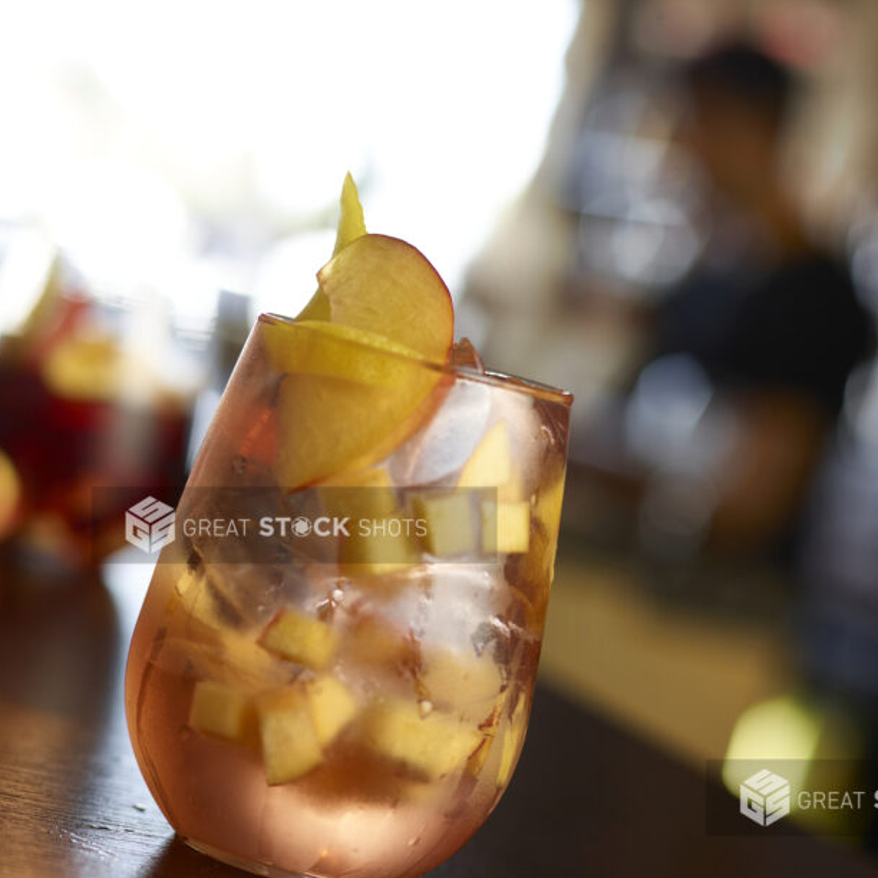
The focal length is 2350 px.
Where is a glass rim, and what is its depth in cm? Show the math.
Location: (442, 366)
Opposite edges: (258, 319), (570, 399)
Apparent span = √((570 - 258)² + (399 - 319)²) = 322 px
Physical span ≈ 6.8 cm
Depth = focal length × physical span / apparent span = 2350 × 6.8 / 322 = 49.6 cm
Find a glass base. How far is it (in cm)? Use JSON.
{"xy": [283, 874], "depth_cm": 50.5}
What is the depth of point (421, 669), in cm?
49.6
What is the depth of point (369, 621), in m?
0.493
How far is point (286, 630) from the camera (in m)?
0.493
